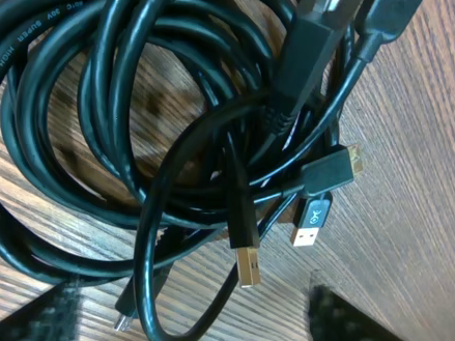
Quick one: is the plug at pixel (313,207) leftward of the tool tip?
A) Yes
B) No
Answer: B) No
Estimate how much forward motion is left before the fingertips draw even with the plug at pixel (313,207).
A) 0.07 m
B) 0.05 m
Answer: A) 0.07 m
